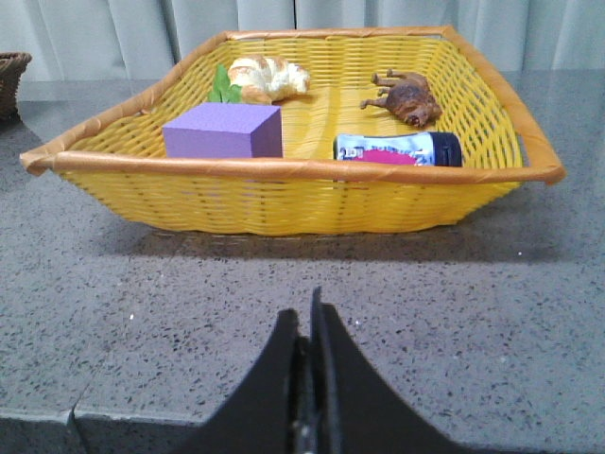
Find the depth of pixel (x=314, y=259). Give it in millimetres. 280 mm
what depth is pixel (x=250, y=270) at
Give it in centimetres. 27.3 cm
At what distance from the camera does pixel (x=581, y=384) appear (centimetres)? 19.1 cm
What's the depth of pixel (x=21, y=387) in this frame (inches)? 8.1 in
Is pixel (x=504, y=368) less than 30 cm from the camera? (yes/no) Yes
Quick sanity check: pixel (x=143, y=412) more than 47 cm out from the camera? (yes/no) No
